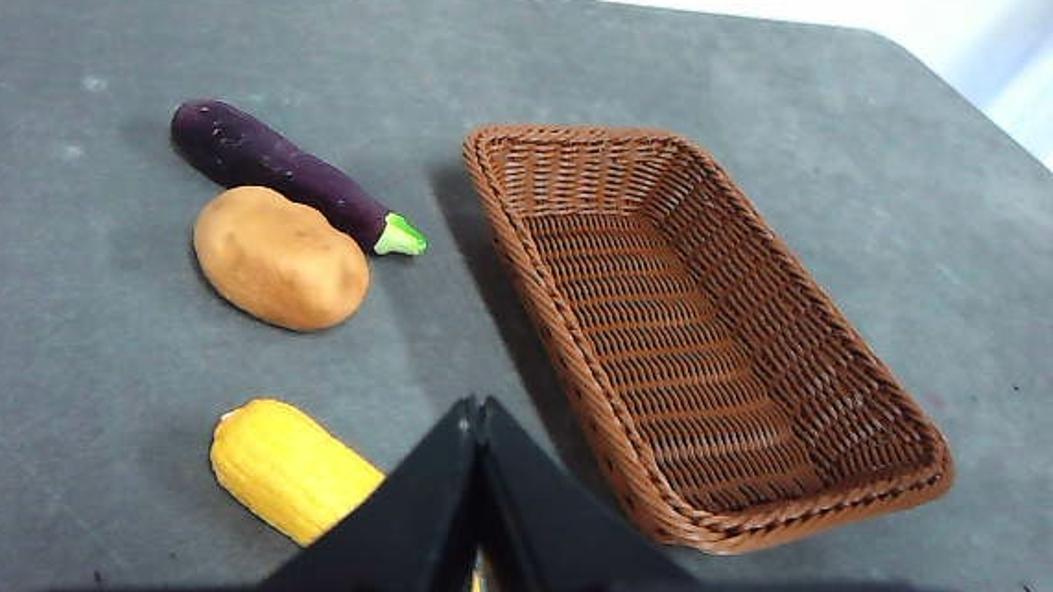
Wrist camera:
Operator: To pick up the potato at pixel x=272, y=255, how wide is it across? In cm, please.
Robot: around 6.2 cm
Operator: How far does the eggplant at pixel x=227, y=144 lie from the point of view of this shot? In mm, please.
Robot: around 495 mm
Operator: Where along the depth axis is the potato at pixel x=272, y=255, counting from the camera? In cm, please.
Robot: around 41.3 cm
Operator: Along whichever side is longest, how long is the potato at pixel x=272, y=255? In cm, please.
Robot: around 9.3 cm
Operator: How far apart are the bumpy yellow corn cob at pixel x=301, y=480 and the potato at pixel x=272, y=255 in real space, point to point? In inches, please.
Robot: around 4.7 in
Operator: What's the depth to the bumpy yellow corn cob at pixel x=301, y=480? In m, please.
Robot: around 0.344 m
